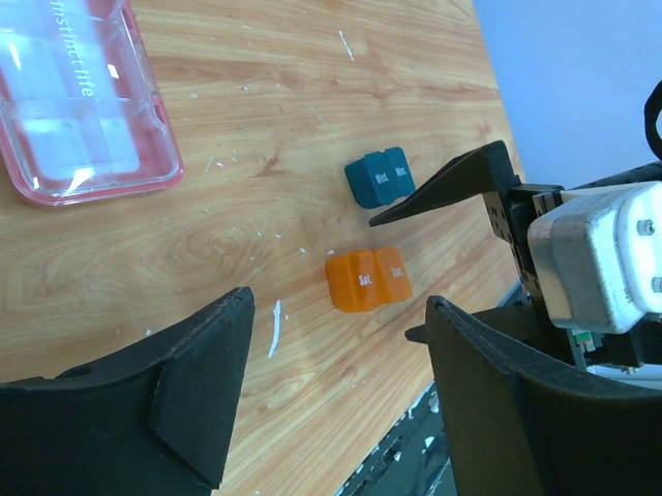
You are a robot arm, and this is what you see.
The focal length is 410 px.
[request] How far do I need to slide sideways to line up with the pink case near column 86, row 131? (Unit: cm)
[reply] 10.9 to the left
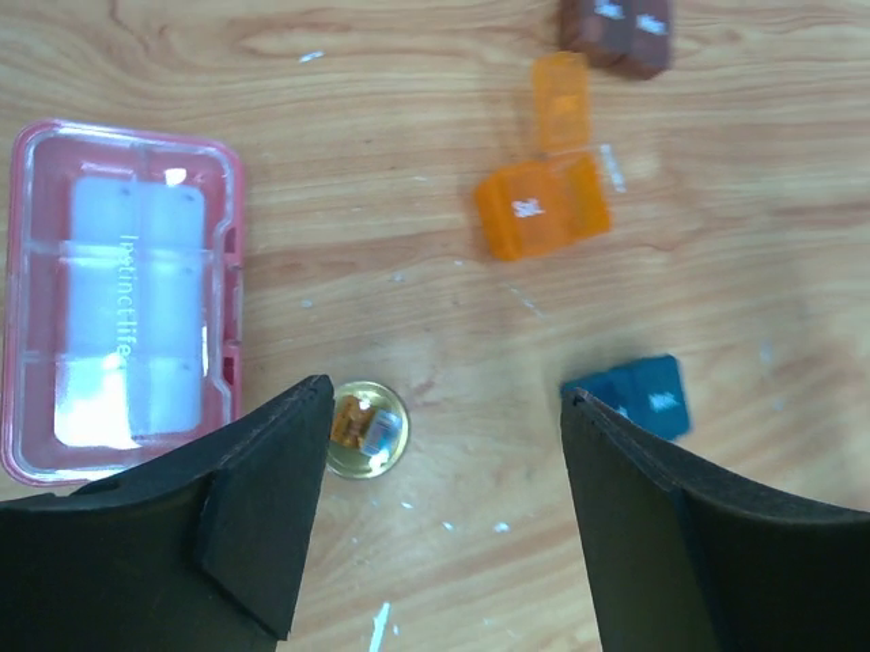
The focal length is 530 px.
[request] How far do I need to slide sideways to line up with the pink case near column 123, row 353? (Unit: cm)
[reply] 10.8 to the left
